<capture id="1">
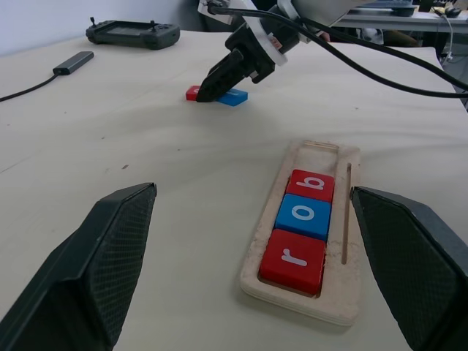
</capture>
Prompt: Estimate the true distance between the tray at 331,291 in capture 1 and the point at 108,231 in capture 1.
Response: 11.6 cm

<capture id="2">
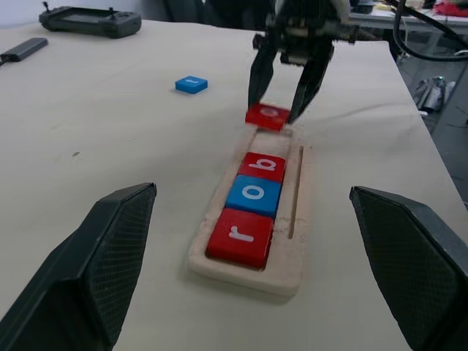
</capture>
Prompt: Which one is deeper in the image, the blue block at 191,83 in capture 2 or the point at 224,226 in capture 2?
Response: the blue block at 191,83 in capture 2

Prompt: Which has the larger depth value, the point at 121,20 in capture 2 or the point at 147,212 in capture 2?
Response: the point at 121,20 in capture 2

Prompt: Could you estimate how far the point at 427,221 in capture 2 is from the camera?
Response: 6.9 cm

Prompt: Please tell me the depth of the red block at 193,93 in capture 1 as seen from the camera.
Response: 35.9 cm

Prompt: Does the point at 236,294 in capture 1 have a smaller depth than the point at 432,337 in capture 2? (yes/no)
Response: no

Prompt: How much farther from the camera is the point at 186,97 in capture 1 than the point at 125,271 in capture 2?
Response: 28.9 cm

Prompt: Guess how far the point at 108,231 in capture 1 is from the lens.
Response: 6.5 cm

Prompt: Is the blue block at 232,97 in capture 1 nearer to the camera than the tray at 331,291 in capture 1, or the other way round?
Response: the tray

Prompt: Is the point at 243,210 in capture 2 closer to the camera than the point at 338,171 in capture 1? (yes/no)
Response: yes

